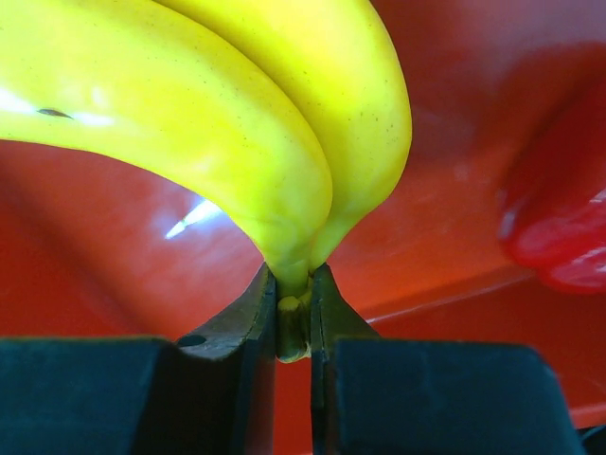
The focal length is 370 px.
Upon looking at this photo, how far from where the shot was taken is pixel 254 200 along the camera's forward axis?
0.10 meters

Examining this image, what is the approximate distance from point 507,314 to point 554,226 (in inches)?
3.13

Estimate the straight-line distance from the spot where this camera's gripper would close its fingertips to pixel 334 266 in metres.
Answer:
0.07

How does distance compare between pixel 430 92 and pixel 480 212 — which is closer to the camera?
pixel 430 92

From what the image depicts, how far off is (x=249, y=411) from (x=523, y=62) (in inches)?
6.43

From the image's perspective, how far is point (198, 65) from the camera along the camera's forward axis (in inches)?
3.19

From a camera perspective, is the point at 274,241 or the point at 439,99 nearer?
the point at 274,241

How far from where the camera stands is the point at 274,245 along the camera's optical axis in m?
0.11

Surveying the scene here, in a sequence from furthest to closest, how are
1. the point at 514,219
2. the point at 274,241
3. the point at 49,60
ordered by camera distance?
the point at 514,219
the point at 274,241
the point at 49,60

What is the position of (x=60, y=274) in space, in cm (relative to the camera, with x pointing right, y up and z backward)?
(-14.8, -2.9, -21.8)

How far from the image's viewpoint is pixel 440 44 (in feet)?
0.49

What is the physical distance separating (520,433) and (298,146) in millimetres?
75

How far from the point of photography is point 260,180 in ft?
0.31

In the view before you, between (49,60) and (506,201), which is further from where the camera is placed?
(506,201)

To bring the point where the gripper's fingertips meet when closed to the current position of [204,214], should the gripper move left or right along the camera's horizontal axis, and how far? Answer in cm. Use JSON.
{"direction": "left", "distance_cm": 5.2}

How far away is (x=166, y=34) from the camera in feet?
0.26

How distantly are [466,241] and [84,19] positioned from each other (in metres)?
0.18

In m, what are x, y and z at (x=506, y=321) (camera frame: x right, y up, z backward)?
(0.104, -0.051, -0.196)

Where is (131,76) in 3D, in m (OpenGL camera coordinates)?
(-0.038, 0.032, -0.078)

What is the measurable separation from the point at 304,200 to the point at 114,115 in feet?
0.16

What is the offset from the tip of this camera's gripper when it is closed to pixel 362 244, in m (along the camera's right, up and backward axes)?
(0.034, 0.008, -0.055)

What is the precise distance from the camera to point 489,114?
0.16m

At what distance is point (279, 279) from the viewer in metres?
0.12

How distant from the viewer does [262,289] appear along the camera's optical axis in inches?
4.34

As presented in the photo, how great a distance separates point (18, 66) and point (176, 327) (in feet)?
0.68

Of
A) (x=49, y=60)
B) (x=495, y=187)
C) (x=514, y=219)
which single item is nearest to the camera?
(x=49, y=60)

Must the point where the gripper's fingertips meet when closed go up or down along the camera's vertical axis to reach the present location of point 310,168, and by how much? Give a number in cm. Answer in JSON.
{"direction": "up", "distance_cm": 3.3}
